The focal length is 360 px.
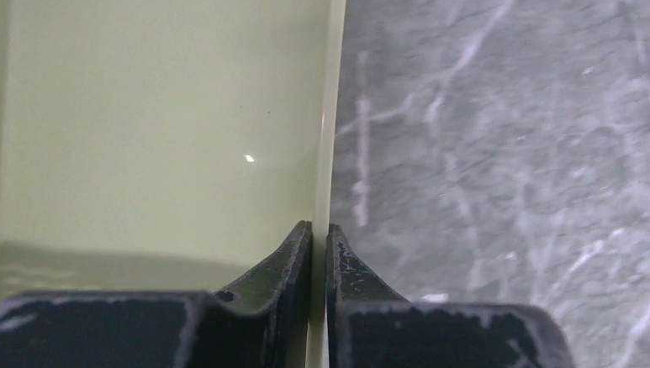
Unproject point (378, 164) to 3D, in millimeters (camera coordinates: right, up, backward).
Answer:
(32, 12, -218)

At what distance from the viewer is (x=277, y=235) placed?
20.6cm

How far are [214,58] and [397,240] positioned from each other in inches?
5.90

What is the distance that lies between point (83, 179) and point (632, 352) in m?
0.347

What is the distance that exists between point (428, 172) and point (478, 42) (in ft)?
0.276

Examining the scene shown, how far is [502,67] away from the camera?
0.216 meters

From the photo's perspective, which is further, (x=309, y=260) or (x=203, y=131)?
(x=203, y=131)

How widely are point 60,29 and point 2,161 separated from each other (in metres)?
0.083

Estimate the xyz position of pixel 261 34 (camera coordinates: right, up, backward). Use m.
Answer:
(-0.036, 0.084, -0.206)

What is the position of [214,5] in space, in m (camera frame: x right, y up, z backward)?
(-0.062, 0.101, -0.207)

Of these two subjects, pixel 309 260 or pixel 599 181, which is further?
pixel 599 181

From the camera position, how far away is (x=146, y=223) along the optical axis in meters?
0.209

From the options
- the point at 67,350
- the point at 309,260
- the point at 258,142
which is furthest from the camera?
the point at 258,142

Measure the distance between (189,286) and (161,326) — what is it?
0.192 meters

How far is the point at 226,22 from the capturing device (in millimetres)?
206

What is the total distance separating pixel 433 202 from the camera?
217mm

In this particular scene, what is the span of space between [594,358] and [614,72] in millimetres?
177

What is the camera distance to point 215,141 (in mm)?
206

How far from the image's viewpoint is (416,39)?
0.217 meters

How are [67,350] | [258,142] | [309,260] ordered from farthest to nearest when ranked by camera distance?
1. [258,142]
2. [309,260]
3. [67,350]

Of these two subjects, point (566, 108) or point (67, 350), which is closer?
point (67, 350)

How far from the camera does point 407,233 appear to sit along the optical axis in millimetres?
218

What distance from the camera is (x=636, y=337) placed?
0.216m
